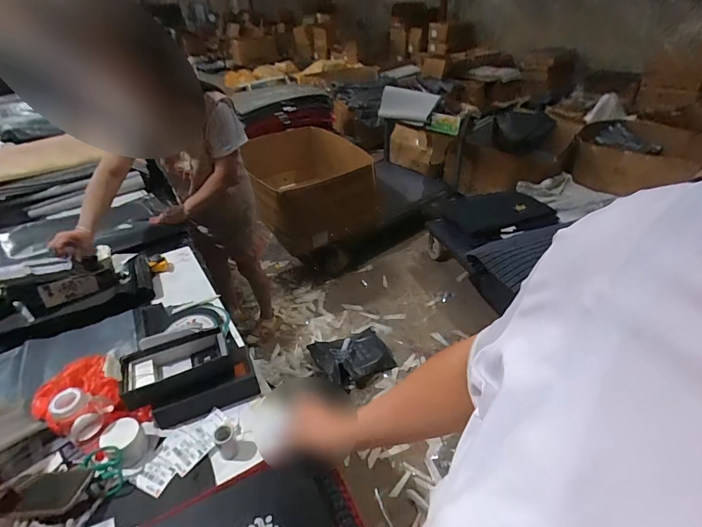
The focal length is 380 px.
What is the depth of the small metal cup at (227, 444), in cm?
73.1
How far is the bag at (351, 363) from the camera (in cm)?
186.9
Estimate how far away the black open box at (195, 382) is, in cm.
84.5
